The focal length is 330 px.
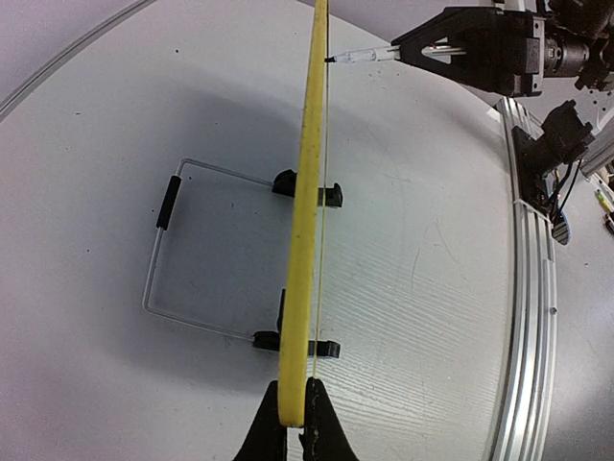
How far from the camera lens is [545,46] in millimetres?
190

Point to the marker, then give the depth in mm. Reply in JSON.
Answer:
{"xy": [369, 57], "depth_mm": 200}

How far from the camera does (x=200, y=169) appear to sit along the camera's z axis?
0.332 metres

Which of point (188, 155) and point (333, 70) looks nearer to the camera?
point (188, 155)

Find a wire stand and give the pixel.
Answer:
(167, 203)

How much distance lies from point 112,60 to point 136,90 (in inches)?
3.44

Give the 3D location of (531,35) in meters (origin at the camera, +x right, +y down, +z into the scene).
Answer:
(0.165, -0.135, 0.164)

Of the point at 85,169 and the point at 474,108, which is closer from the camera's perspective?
the point at 85,169

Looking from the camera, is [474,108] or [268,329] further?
[474,108]

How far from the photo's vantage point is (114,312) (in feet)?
0.805

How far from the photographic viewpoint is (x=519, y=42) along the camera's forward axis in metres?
0.172

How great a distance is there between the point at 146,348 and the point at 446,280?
1.056 feet

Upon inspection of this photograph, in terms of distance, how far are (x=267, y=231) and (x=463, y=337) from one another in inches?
9.79

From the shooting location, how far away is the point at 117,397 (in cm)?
21.4

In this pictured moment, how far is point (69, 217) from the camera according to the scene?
26.9cm

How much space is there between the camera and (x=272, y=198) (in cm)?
34.0

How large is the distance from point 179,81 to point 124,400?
14.72 inches

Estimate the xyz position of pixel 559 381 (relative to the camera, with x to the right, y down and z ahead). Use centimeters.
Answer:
(36.2, 21.8, 31.5)

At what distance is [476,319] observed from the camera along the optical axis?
1.110 ft
